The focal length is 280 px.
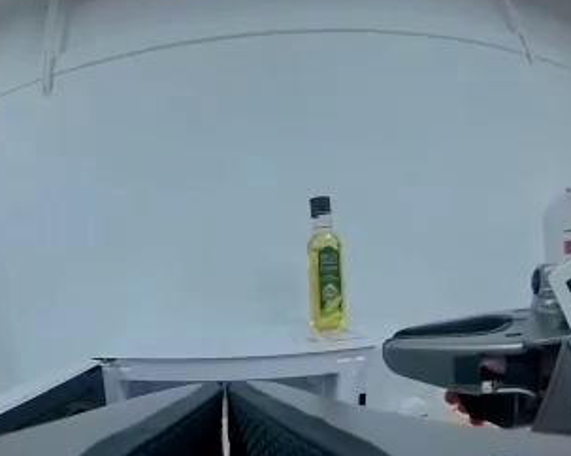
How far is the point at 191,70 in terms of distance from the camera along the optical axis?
111.3cm

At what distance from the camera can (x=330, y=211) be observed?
1.517 feet

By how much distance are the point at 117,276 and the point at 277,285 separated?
0.619m

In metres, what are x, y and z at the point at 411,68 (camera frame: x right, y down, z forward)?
(0.602, -0.724, 1.228)

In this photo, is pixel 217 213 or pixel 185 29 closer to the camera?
pixel 217 213

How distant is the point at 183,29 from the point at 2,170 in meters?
1.128

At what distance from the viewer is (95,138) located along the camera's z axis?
3.353 ft

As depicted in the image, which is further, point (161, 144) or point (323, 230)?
point (161, 144)

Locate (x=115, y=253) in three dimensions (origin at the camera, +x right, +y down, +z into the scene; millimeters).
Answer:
(-652, 95, 969)

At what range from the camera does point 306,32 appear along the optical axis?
1.201m

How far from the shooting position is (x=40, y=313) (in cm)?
88.8

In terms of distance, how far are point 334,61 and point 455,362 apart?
1312 mm

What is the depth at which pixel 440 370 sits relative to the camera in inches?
6.76

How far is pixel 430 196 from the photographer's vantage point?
1.137 metres

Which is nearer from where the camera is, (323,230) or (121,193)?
(323,230)

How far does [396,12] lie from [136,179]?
1.514 metres

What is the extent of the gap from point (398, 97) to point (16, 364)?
2094mm

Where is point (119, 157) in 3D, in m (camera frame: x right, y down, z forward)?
(-0.666, -0.304, 1.022)

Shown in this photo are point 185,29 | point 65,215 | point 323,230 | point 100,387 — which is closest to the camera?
point 100,387

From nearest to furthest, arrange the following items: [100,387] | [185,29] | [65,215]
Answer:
1. [100,387]
2. [65,215]
3. [185,29]

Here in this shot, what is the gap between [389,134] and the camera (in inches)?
45.60

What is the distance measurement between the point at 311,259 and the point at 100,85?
1.282m

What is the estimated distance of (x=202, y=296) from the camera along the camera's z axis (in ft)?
3.236
